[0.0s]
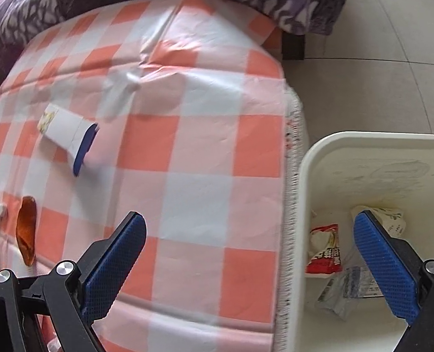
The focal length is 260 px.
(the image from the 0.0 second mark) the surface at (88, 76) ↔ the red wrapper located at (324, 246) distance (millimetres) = 415
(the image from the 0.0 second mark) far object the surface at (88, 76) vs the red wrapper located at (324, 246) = red wrapper located at (324, 246)
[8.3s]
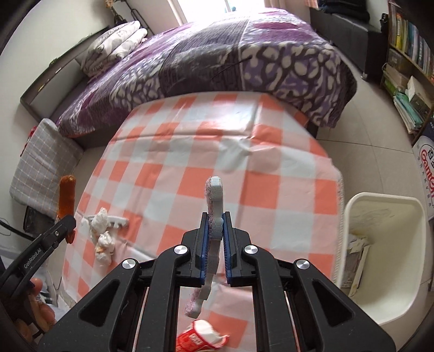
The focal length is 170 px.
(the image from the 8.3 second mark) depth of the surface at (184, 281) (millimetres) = 61
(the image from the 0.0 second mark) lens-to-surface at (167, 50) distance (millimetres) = 273
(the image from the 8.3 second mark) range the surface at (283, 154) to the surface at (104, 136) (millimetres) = 1020
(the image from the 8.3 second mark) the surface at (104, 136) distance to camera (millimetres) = 844
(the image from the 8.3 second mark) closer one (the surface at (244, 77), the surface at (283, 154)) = surface at (283, 154)
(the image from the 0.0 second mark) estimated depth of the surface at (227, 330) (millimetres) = 171
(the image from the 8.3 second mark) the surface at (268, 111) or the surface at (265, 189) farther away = surface at (268, 111)
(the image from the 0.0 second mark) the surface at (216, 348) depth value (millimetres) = 168
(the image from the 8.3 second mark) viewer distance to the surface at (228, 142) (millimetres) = 299
